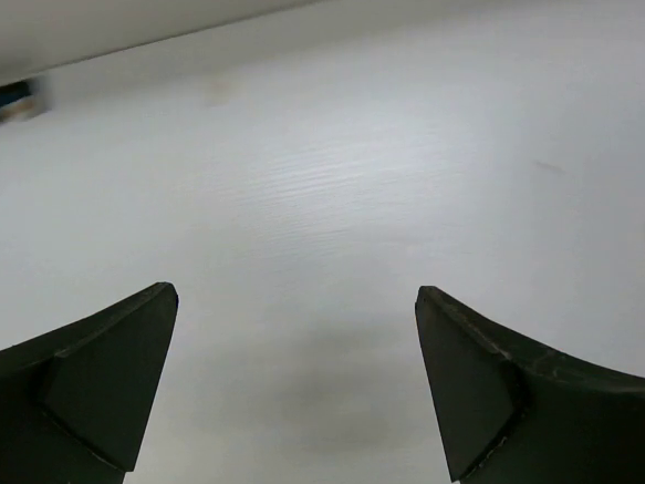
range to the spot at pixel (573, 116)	32.5 cm.
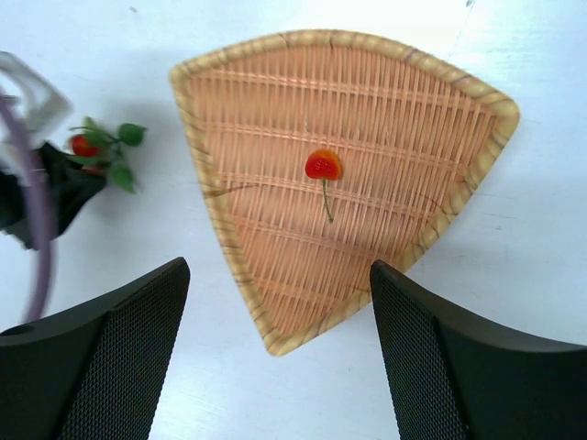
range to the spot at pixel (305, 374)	34.6 cm.
